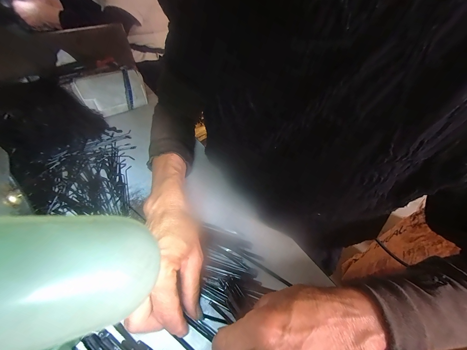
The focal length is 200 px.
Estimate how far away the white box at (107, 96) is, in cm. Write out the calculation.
Opposite edges: (67, 89), (140, 74)
Physical size ≈ 15.4 cm
Size in pixels = √((140 - 67)² + (89 - 74)²) = 75 px
Depth = focal length × physical size / size in pixels = 200 × 15.4 / 75 = 41.1 cm
